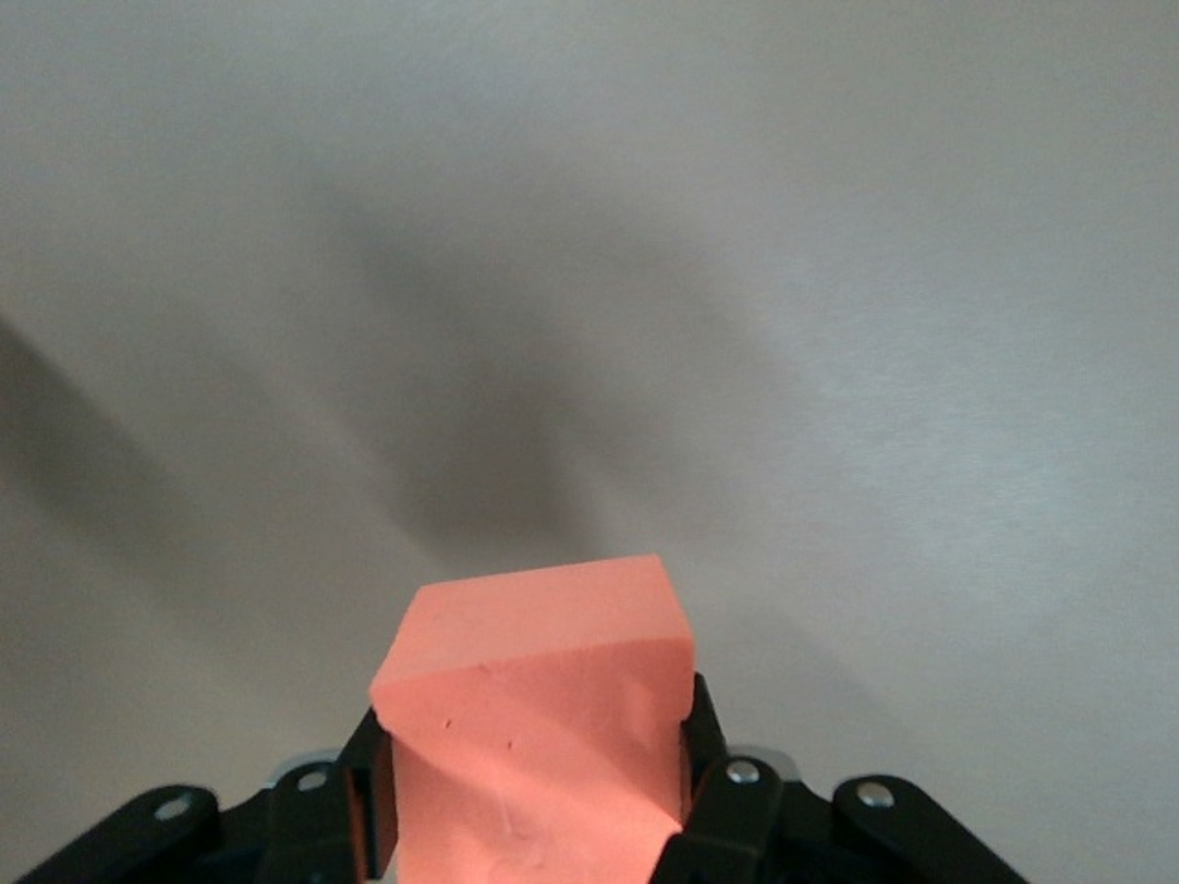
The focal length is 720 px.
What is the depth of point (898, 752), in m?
0.286
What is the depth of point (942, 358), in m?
0.257
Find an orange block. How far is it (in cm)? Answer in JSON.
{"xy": [535, 689], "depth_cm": 12.9}
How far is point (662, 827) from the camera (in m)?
0.133
